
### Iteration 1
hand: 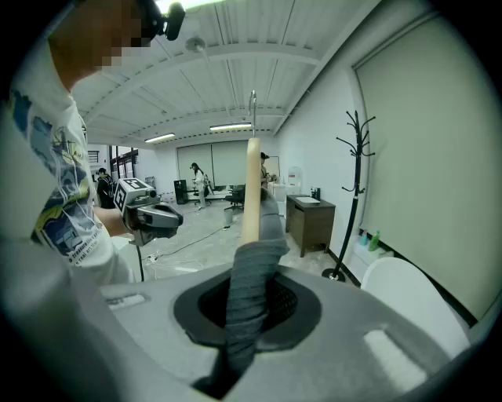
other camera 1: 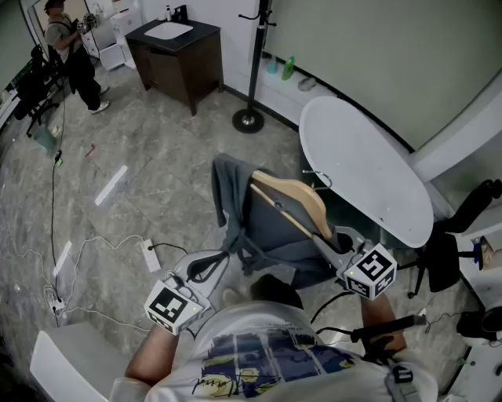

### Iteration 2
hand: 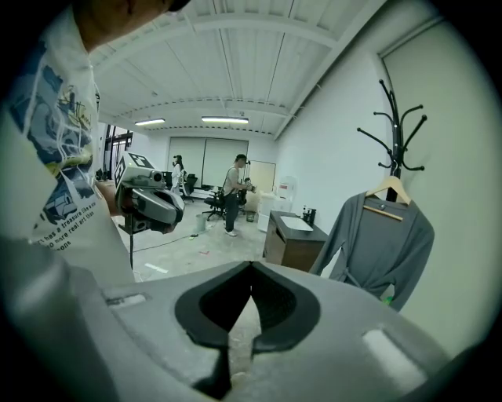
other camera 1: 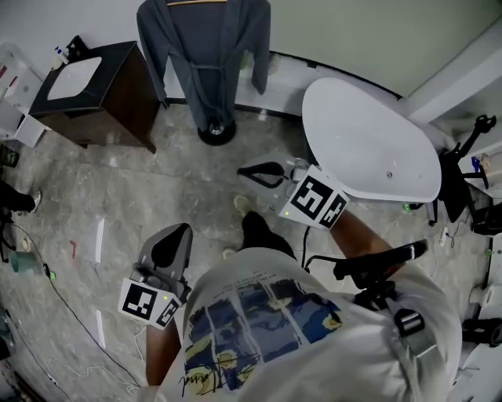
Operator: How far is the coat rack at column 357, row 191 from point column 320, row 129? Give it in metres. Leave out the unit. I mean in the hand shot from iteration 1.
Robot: 1.30
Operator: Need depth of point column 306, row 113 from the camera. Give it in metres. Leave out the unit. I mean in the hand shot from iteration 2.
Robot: 1.77
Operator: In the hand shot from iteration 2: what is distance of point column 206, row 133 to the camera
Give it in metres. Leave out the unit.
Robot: 3.97
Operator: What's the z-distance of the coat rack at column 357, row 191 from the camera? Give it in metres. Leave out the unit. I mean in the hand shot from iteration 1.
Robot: 0.84
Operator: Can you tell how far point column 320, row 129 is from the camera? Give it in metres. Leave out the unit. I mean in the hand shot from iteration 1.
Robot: 1.59
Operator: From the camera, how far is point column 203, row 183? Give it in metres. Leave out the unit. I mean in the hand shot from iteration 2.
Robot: 4.36
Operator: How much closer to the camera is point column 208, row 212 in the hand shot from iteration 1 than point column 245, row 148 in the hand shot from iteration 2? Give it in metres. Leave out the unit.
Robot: 0.60
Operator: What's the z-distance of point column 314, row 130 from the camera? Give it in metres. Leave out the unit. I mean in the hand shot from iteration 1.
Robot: 1.76
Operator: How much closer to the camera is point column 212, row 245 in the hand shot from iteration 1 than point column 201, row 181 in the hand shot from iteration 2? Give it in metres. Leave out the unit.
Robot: 2.44
